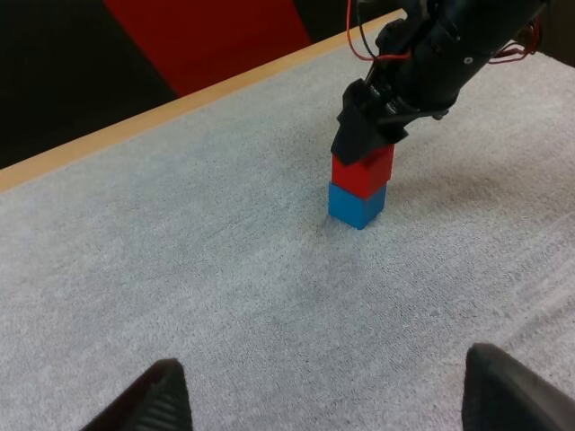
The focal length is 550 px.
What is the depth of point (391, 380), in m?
0.391
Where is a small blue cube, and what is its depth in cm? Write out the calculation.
Location: (356, 211)
Endpoints: (329, 205), (383, 207)
Size in the image = sqrt((383 - 329)^2 + (207 - 205)^2) = 54 px
Actual size ≈ 4.9 cm
Distance from the camera = focal length * actual size / size in the image = 550 * 4.9 / 54 = 49.9 cm
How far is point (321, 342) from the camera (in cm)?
41.6
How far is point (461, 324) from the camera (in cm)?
41.8
